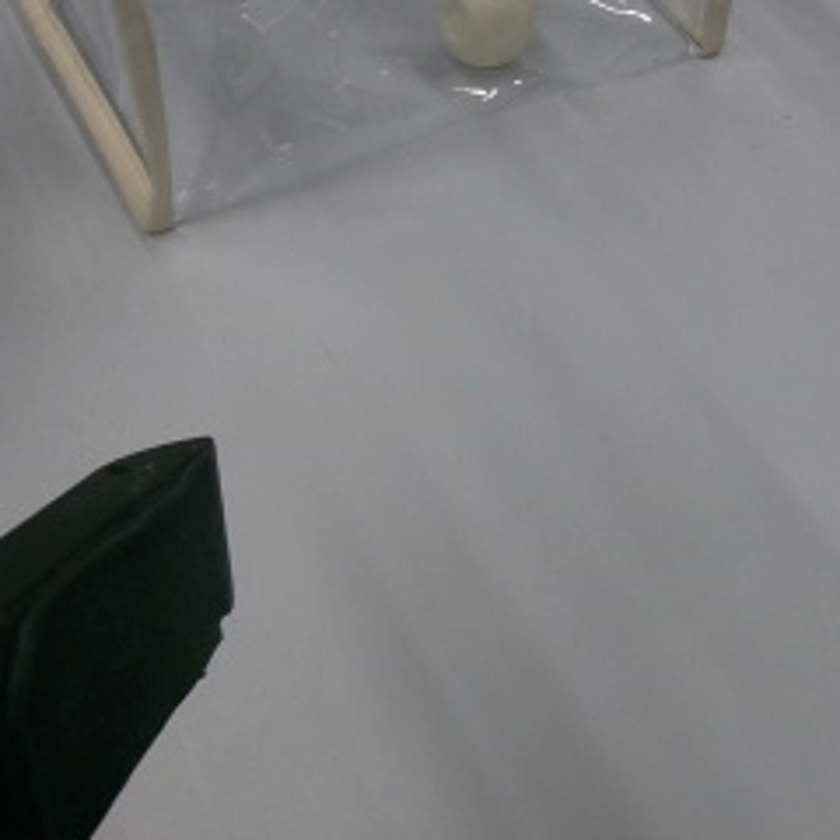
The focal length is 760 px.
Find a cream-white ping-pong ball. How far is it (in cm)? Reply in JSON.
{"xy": [491, 47], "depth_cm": 31.6}
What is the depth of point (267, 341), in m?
0.241
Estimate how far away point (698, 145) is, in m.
0.300
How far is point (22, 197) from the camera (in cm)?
25.8
